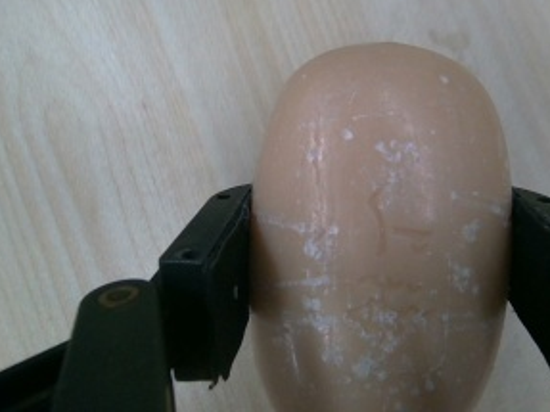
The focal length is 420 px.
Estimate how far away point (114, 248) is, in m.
0.121
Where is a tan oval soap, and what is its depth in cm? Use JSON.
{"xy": [380, 232], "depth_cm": 7.3}
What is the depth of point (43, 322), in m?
0.120
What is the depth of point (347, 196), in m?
0.074
